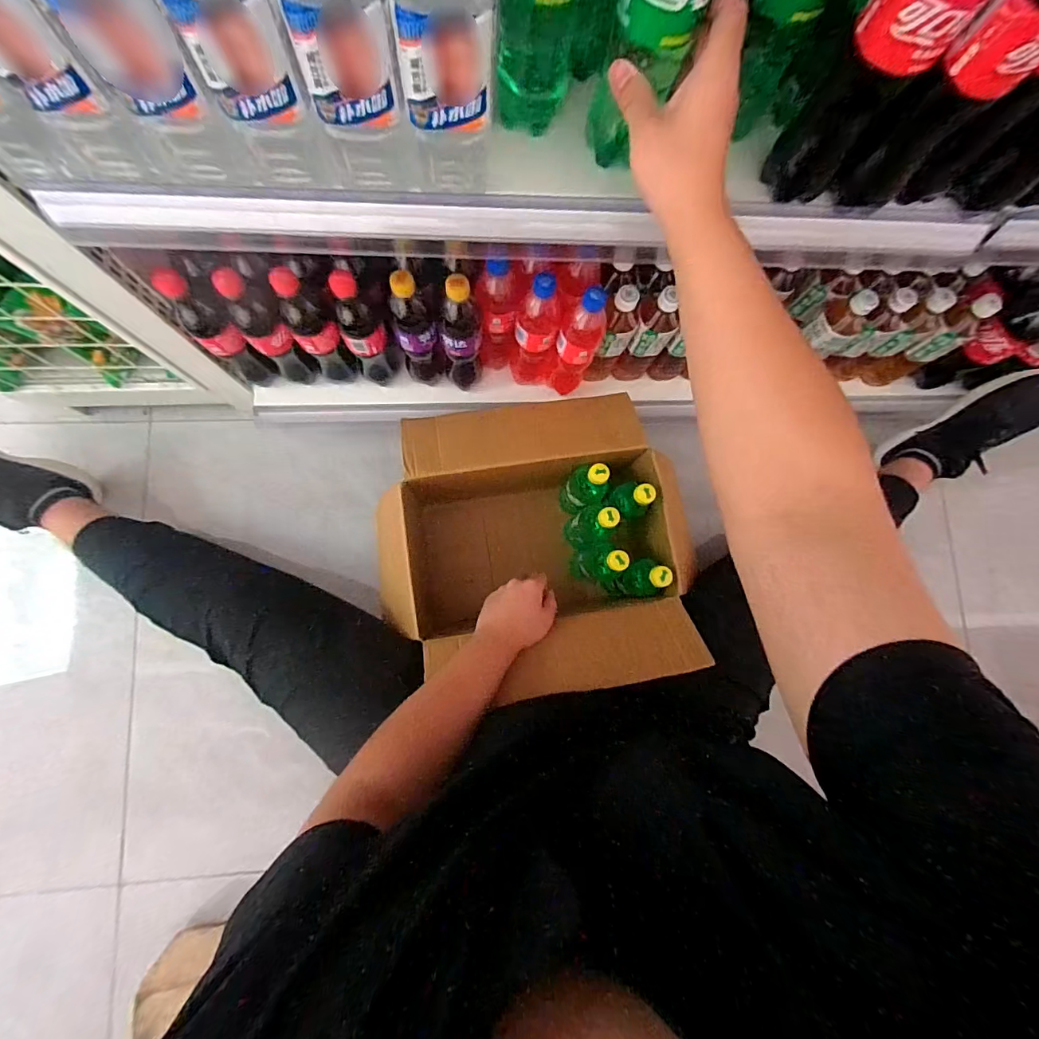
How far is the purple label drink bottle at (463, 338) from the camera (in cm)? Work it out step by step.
Edges: (455, 273), (466, 390)
Actual span ~ 17.4 cm
Span in the image = sqrt((466 - 455)**2 + (390 - 273)**2) = 118 px
Focal length ~ 460 px
Depth = focal length * actual span / span in the image = 460 * 17.4 / 118 = 67.8 cm
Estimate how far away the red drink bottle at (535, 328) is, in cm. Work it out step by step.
Edges: (544, 271), (528, 385)
Actual span ~ 16.9 cm
Span in the image = sqrt((544 - 528)**2 + (385 - 271)**2) = 115 px
Depth = focal length * actual span / span in the image = 460 * 16.9 / 115 = 67.6 cm
